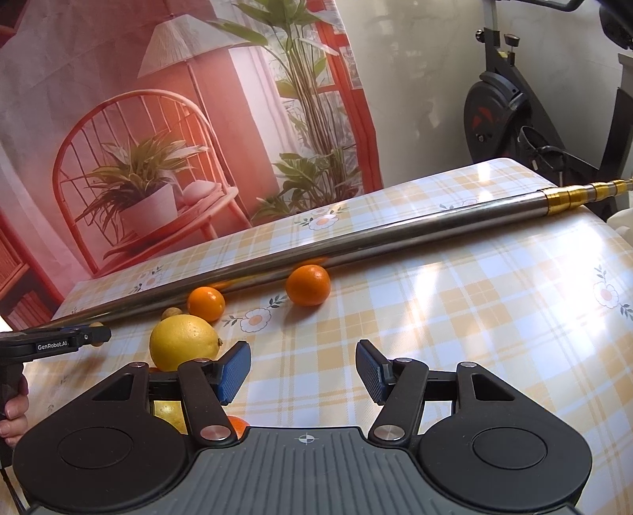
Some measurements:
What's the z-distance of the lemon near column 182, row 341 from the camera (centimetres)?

Looks like 21.5 cm.

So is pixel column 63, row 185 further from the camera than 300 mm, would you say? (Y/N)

Y

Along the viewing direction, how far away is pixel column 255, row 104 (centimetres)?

Close to 64.7 cm.

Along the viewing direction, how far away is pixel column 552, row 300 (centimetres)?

The depth is 17.4 cm.

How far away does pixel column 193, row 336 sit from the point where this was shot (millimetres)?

Estimated at 219 mm.

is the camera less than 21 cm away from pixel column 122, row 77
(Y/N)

N

